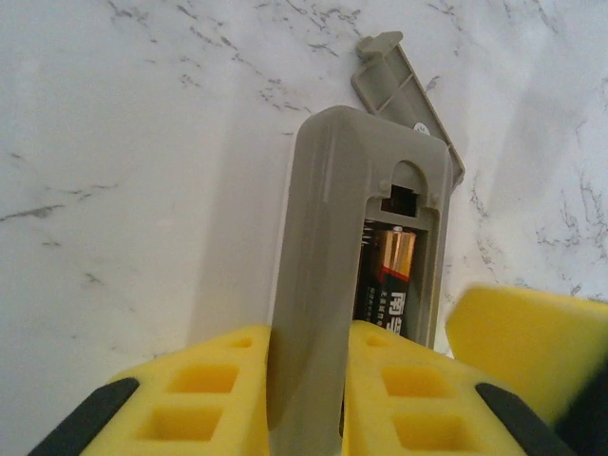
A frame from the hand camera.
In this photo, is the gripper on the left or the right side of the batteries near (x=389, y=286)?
left
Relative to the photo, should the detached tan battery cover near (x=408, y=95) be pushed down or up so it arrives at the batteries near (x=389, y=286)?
down
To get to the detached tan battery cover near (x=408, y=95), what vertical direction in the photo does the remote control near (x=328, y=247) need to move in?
up
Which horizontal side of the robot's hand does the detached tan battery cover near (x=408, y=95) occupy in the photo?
right
